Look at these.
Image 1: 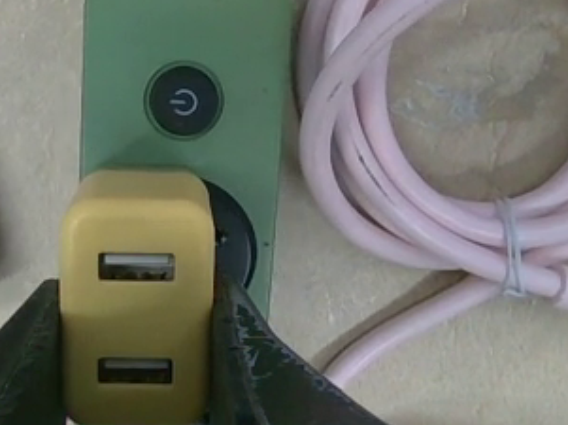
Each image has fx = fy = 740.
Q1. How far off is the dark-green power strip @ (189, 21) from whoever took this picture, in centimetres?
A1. 14.3 cm.

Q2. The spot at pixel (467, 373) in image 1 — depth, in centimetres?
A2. 20.8 cm.

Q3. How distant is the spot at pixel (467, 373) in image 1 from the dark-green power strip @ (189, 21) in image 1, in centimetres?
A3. 12.4 cm.

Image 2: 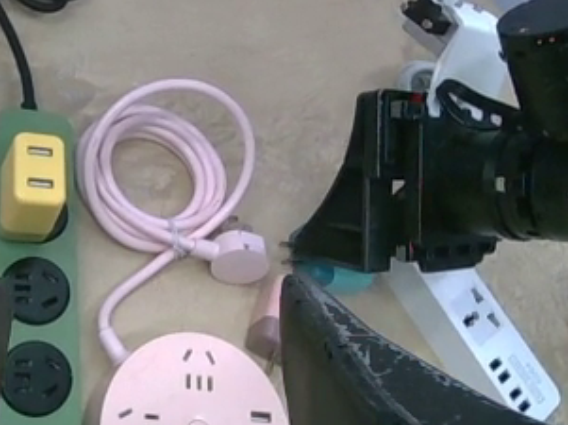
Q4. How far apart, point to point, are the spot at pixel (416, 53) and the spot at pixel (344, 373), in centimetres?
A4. 61.1 cm.

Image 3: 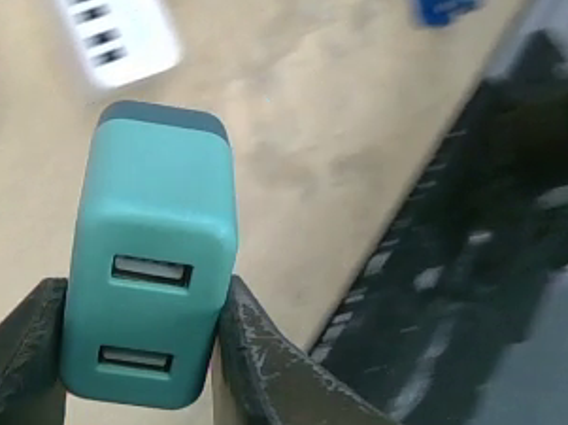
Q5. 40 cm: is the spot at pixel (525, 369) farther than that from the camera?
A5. Yes.

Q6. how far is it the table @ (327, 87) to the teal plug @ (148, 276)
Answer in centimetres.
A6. 35.2 cm.

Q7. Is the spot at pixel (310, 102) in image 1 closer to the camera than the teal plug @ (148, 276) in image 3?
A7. No.

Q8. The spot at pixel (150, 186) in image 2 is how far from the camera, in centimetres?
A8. 46.7 cm.

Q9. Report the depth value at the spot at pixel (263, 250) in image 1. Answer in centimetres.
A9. 15.8 cm.

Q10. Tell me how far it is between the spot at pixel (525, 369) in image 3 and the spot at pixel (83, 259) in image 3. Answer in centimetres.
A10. 45.4 cm.

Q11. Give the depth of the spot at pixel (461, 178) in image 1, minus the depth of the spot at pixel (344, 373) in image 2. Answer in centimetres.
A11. 9.5 cm.

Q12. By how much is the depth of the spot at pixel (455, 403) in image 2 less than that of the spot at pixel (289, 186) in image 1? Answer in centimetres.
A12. 9.7 cm.

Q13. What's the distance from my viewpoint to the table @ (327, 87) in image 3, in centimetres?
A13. 45.4 cm.

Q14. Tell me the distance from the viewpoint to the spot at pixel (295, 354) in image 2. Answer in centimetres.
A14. 13.1 cm.

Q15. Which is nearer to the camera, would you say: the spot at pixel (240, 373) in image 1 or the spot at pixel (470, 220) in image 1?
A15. The spot at pixel (240, 373) in image 1.

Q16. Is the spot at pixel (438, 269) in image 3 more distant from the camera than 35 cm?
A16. Yes.

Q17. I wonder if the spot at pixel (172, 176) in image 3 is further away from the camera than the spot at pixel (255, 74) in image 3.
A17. No.

